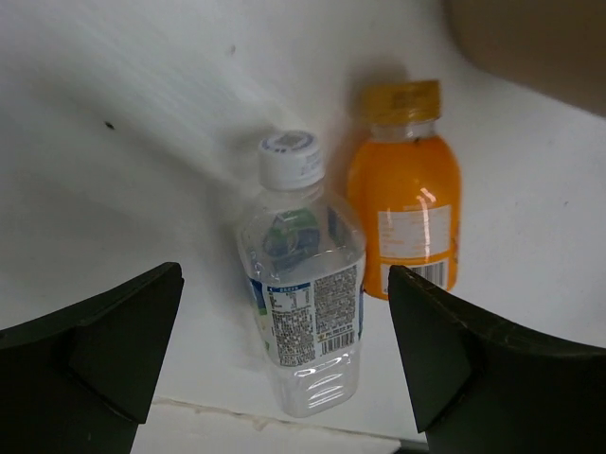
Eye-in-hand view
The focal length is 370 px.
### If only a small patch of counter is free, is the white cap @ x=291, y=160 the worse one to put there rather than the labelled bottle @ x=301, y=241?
No.

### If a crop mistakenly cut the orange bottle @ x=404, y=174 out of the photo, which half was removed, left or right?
Right.

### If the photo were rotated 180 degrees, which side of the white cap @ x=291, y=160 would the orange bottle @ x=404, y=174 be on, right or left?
Left.

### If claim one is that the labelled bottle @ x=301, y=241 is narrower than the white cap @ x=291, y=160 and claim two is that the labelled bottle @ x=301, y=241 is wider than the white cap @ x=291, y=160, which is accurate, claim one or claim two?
Claim two.

